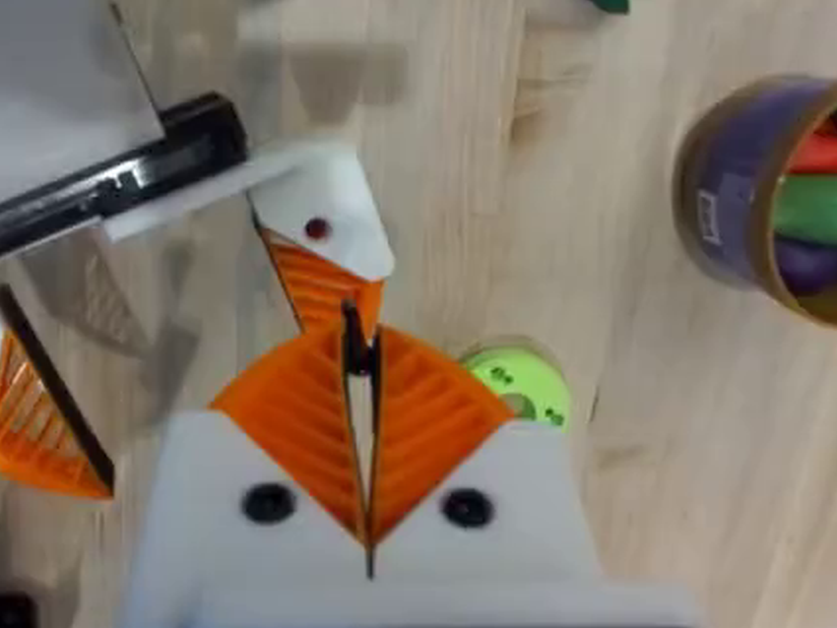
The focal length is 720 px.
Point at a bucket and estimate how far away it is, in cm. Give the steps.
Pixel: (745, 136)
Endpoints: (822, 79), (822, 323)
Size in the image = 323 − 79 = 244 px
True size ≈ 13.5 cm
Distance from the camera = focal length × true size / size in the image = 720 × 13.5 / 244 = 39.8 cm
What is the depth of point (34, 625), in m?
0.481
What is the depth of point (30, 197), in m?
0.217
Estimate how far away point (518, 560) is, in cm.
12.8
